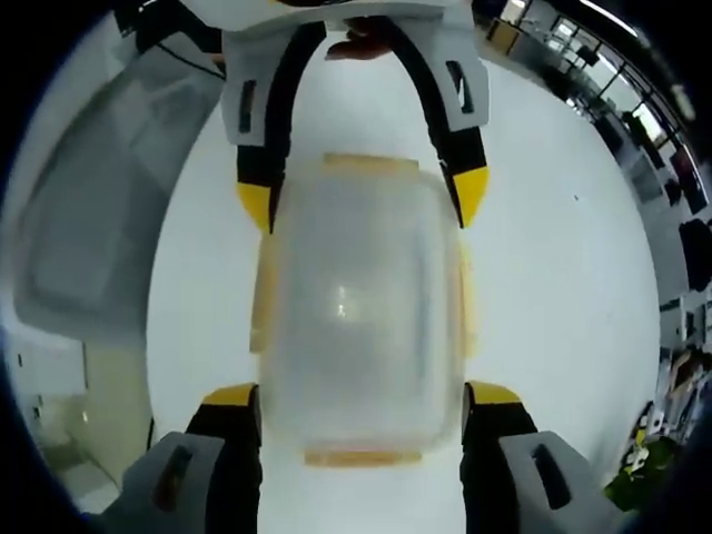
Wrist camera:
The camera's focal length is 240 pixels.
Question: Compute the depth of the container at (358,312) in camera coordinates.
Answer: I'd say 14.7cm.

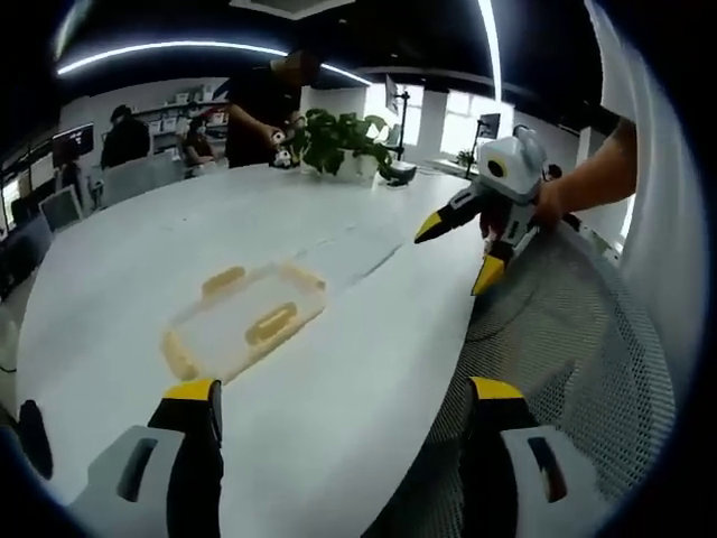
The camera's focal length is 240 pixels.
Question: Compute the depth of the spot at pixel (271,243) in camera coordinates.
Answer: I'd say 38.1cm.

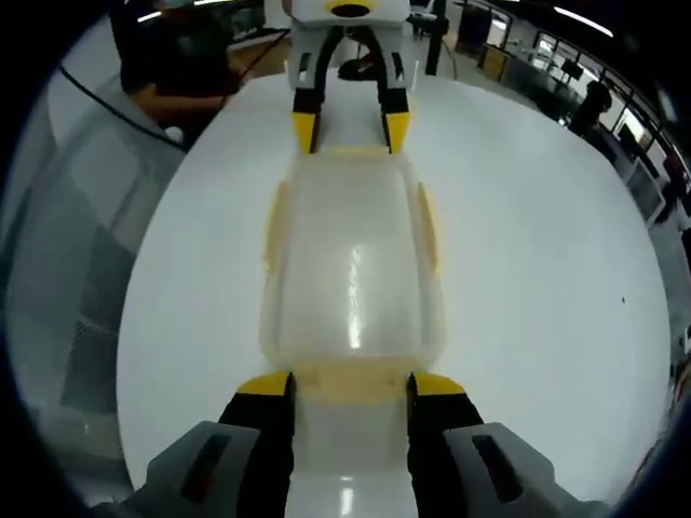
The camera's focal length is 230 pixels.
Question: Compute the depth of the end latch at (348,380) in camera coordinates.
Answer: I'd say 11.7cm.

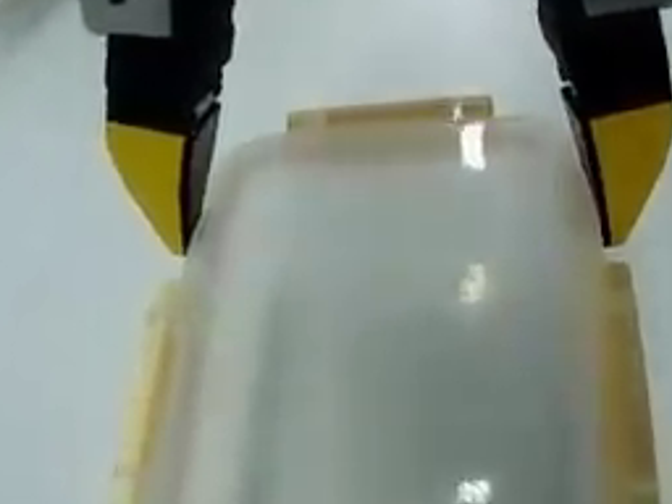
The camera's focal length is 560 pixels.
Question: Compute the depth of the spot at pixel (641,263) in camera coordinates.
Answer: I'd say 18.7cm.

